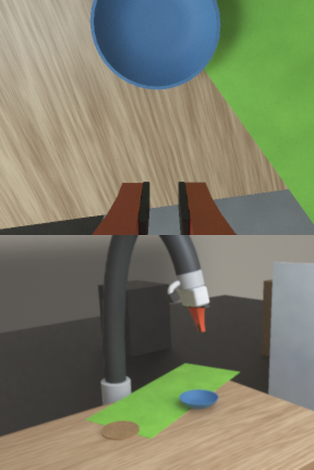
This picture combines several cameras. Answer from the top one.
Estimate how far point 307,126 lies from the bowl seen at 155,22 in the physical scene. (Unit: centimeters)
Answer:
It comes to 17.0 centimeters.
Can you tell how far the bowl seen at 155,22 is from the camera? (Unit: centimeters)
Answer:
Somewhere near 27.0 centimeters.
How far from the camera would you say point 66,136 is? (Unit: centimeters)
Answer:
Looks like 34.0 centimeters.
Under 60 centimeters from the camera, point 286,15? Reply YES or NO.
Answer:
YES.
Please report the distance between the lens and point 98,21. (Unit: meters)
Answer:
Roughly 0.261 meters.
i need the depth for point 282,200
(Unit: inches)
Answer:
Somewhere near 29.6 inches.
